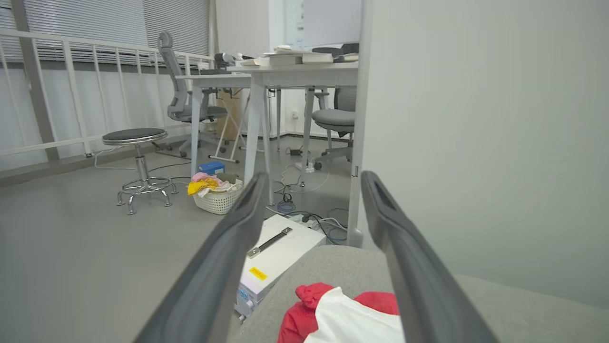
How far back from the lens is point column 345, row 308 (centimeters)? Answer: 27.7 centimeters
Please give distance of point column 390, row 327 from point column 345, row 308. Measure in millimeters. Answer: 53 millimeters
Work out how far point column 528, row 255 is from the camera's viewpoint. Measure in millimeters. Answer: 531 millimeters
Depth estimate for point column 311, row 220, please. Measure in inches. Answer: 46.5 inches
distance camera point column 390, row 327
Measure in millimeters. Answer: 259 millimeters
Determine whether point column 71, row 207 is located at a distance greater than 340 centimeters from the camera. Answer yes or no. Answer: no
